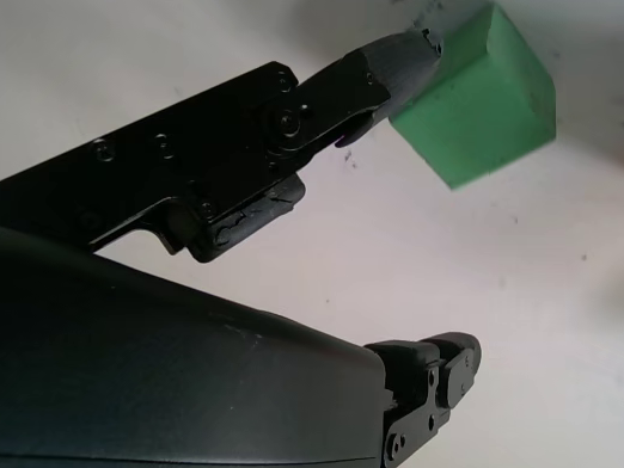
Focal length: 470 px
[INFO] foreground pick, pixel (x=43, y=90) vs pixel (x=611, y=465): Pixel (x=43, y=90)
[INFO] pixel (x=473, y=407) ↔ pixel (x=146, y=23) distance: 40.2cm
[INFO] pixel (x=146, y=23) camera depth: 26.3cm
